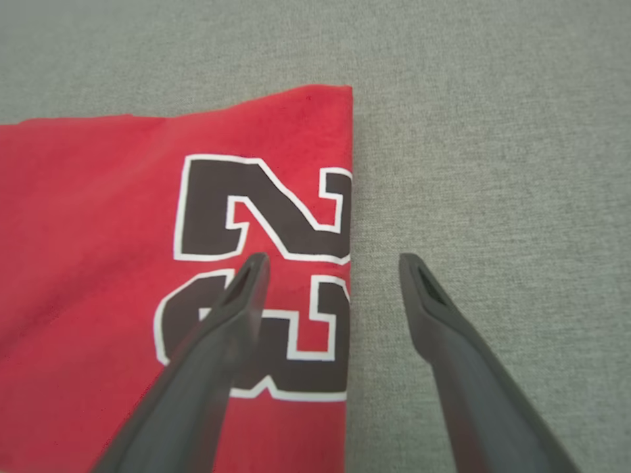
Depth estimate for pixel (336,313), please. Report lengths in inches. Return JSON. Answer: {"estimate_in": 4.5}
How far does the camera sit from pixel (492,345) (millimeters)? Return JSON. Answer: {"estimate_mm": 125}
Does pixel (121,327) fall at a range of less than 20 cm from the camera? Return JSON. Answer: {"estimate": true}
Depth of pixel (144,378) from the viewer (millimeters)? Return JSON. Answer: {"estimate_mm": 122}
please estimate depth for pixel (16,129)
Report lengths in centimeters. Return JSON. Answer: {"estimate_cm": 16.2}
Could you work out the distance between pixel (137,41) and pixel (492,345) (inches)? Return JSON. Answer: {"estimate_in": 11.0}
